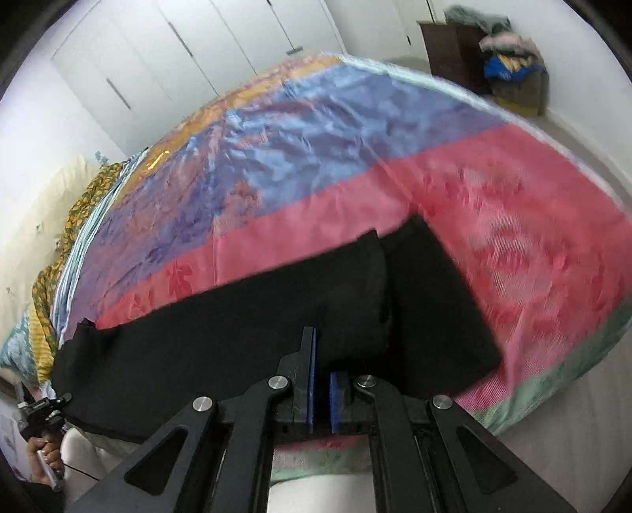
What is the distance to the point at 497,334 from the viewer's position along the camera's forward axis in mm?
107

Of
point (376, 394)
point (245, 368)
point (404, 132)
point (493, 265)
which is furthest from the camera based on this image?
point (404, 132)

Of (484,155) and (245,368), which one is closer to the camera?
(245,368)

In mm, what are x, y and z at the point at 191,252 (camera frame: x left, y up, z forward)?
(165, 7, 293)

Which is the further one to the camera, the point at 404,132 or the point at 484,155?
the point at 404,132

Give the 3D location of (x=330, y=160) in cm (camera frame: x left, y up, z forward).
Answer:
(-1.7, 11.6, 27.9)

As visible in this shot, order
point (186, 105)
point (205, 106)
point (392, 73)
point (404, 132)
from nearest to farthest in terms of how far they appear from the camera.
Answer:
point (404, 132), point (392, 73), point (205, 106), point (186, 105)

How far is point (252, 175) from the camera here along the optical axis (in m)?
0.34

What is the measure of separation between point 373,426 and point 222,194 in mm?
360

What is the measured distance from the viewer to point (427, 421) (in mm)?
57

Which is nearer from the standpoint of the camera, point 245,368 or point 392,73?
point 245,368

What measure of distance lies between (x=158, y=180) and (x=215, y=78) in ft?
5.73

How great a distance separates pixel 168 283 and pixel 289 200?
7.55 inches

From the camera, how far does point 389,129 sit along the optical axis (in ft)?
0.89

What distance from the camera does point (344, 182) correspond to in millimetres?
245

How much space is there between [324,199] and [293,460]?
231 millimetres

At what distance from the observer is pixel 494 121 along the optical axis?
210 millimetres

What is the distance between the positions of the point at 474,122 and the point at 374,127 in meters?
0.14

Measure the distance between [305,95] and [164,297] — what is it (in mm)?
506

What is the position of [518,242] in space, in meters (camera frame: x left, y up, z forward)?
(-0.140, 0.012, 0.125)

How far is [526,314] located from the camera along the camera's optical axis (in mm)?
99

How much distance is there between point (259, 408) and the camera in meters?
0.06

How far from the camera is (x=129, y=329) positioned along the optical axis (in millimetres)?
255
